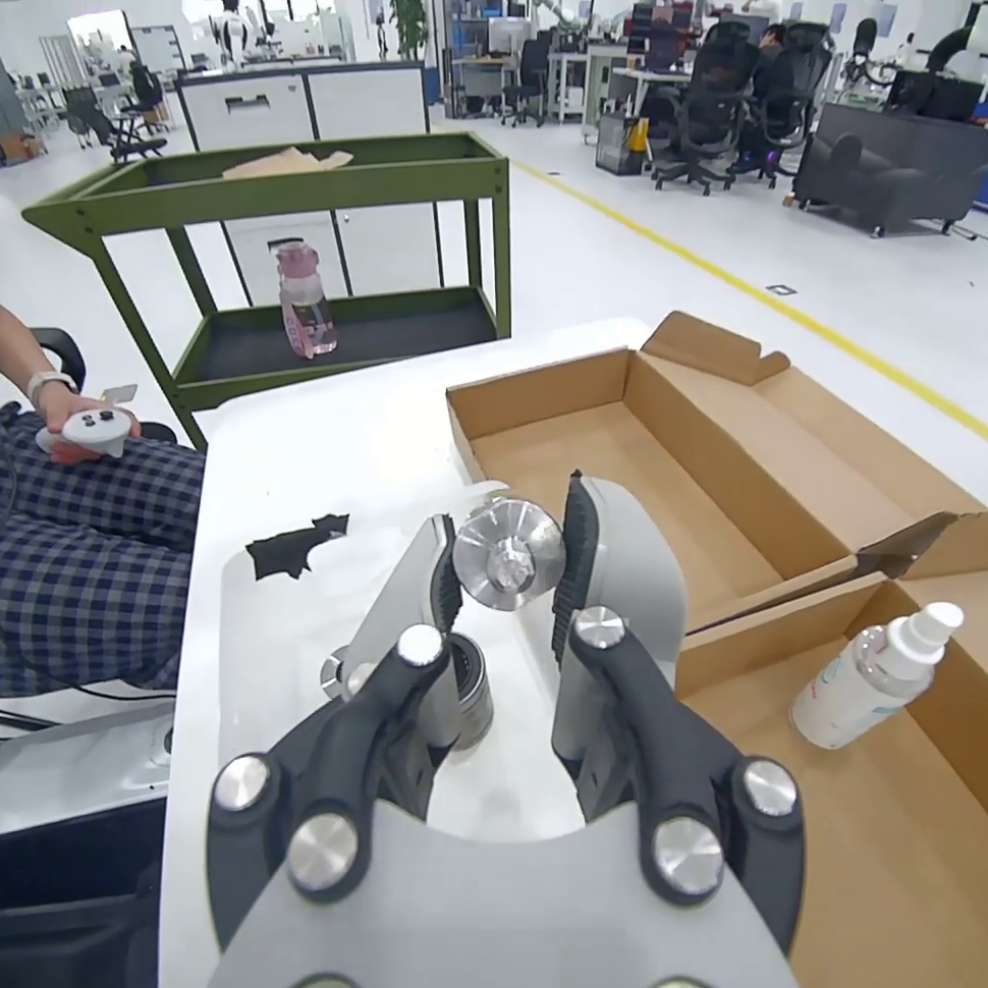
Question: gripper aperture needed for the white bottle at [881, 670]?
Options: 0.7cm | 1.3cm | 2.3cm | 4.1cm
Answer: 4.1cm

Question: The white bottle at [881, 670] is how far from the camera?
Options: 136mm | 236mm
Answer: 236mm

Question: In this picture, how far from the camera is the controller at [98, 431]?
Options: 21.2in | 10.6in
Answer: 21.2in

